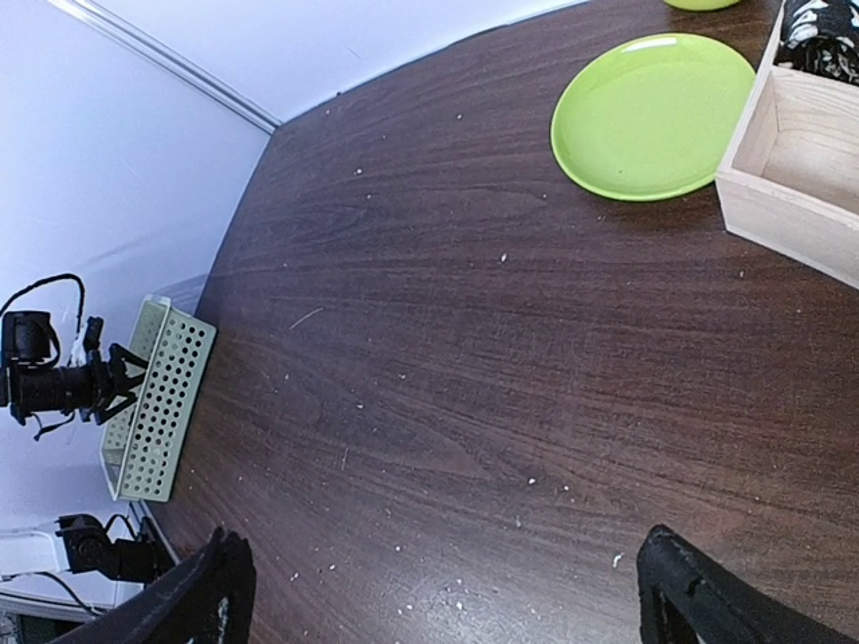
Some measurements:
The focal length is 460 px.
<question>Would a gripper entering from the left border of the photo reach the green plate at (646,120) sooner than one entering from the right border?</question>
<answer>No.</answer>
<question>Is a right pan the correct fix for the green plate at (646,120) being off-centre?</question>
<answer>Yes.</answer>
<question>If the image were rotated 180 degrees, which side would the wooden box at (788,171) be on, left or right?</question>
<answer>Left.</answer>
